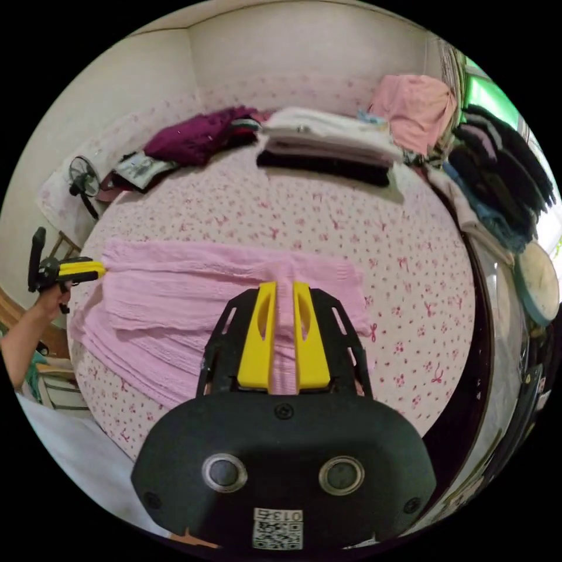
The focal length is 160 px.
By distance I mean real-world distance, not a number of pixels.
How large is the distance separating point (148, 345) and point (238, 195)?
0.38m

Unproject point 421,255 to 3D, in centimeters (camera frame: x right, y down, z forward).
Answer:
(29.3, -6.3, 26.6)

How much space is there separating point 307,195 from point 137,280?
425 mm

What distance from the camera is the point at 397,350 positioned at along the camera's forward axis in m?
0.20

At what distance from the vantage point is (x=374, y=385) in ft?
0.59

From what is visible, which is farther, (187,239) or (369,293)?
(187,239)

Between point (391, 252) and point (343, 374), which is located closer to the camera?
point (343, 374)

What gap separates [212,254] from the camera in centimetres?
27.8

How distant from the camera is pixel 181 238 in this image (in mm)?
312

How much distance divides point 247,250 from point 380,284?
0.23 meters

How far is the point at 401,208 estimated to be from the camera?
1.091 feet

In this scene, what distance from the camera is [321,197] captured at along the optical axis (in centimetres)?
34.7

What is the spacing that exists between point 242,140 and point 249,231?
21.90 inches

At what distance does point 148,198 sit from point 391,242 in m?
0.76

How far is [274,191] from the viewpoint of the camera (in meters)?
0.36

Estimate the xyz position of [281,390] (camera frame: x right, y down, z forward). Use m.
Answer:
(-0.001, 0.126, 0.175)

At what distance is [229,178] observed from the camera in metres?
0.41

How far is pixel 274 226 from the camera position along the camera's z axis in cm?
30.9

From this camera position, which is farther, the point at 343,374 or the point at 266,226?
the point at 266,226

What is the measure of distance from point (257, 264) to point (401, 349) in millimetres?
263

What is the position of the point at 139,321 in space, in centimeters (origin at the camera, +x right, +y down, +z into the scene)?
(-24.2, 6.1, 21.0)

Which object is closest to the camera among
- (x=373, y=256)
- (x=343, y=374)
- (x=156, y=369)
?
(x=343, y=374)

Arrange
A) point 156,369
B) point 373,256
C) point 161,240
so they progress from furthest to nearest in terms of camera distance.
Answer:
point 161,240 > point 373,256 > point 156,369
